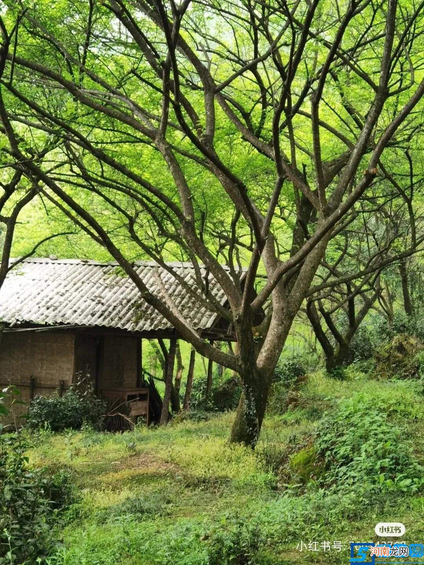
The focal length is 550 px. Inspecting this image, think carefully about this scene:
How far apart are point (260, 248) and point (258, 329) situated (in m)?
2.68

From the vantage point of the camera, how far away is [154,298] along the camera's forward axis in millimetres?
8195

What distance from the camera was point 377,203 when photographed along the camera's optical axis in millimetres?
17250

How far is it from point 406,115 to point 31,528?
6036mm

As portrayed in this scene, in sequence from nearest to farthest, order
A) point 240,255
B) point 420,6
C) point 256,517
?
1. point 256,517
2. point 420,6
3. point 240,255

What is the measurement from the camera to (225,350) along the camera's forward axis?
29703 millimetres

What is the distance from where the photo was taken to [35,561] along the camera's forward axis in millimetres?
4414

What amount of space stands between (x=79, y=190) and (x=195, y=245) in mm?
5786

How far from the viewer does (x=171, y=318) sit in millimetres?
8141

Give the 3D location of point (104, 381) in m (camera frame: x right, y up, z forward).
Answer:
(-3.23, -2.99, 16.52)

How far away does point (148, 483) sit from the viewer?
7258 millimetres

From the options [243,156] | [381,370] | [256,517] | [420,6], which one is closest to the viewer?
[256,517]

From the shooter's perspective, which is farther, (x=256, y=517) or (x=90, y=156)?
(x=90, y=156)

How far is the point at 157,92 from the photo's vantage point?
9492mm

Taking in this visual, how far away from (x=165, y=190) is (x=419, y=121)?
16.0 ft

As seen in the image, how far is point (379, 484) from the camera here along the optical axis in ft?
18.7

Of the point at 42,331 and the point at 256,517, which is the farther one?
the point at 42,331

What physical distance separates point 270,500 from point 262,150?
529 centimetres

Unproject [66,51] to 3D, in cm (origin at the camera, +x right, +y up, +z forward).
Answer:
(-201, 321, 763)

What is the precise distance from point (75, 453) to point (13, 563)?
5431mm

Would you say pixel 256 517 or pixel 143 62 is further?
pixel 143 62

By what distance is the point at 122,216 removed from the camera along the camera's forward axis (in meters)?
12.0

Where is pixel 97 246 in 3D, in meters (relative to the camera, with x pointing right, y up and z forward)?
(-4.58, 1.42, 22.02)
